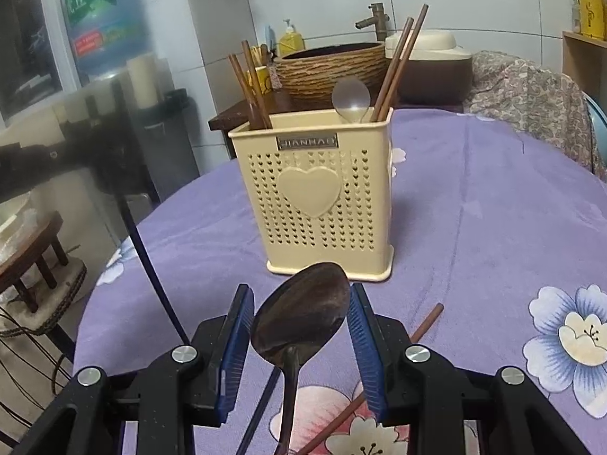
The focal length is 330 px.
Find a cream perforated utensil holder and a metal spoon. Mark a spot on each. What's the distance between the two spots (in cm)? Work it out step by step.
Cream perforated utensil holder: at (314, 196), depth: about 28.6 cm
Metal spoon: at (299, 323), depth: about 10.7 cm
Difference across the image: about 5.2 cm
Depth difference = 28.6 - 10.7 = 17.9 cm
Distance = sqrt(difference across the image^2 + depth difference^2) = sqrt(5.2^2 + 17.9^2) = 18.6 cm
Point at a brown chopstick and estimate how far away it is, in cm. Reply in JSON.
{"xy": [354, 404], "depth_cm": 21.2}
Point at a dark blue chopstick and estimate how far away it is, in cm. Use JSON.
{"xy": [250, 425], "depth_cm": 21.1}
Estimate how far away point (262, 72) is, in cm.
118.9
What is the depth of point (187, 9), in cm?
88.4
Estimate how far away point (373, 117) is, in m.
0.286
